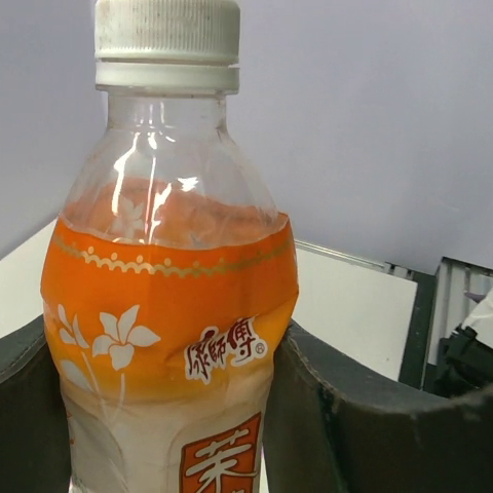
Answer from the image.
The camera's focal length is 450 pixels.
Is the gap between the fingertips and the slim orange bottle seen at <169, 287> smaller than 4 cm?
No.
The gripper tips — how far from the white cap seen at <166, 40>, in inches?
3.5 in.
